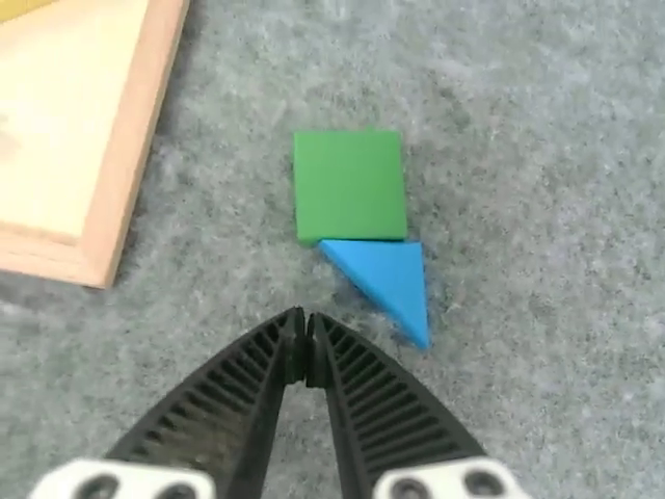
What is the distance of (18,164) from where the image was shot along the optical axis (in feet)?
0.435

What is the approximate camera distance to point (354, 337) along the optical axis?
11.7cm

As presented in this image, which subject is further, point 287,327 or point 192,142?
point 192,142

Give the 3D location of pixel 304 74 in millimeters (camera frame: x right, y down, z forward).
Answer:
(-13, -62, 166)

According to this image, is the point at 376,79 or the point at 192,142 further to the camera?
the point at 376,79

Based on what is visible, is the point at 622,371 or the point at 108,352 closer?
the point at 108,352

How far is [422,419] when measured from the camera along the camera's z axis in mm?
89

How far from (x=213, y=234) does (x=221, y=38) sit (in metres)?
0.068

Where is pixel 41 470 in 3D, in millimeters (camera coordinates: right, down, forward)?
(-81, 59, 125)

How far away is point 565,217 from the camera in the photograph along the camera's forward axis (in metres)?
0.186

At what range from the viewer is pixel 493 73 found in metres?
0.188

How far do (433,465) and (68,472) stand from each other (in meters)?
0.056

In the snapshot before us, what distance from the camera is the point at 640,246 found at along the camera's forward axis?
19.4cm

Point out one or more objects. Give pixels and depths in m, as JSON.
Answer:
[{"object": "green square", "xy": [350, 186], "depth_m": 0.151}, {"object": "light blue triangle", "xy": [387, 284], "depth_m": 0.148}]

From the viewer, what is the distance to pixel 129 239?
0.459 feet

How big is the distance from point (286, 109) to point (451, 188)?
0.066 m

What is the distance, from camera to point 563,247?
0.183m

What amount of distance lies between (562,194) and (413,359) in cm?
9.2
